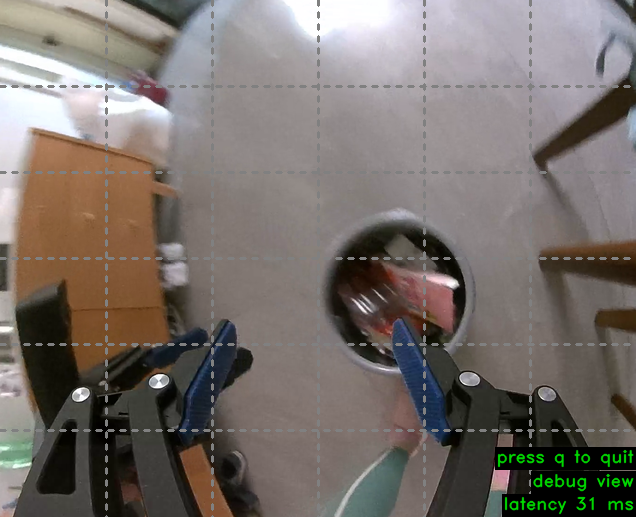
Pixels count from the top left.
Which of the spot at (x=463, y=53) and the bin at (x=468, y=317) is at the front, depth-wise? bin at (x=468, y=317)
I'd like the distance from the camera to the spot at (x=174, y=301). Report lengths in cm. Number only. 103.9
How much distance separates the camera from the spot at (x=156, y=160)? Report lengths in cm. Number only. 107.8
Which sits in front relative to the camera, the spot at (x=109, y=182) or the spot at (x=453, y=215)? spot at (x=453, y=215)
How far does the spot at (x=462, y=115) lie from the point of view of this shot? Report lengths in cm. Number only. 55.6
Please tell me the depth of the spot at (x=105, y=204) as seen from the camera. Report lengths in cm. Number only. 73.2
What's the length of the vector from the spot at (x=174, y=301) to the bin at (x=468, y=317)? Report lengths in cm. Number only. 104.5
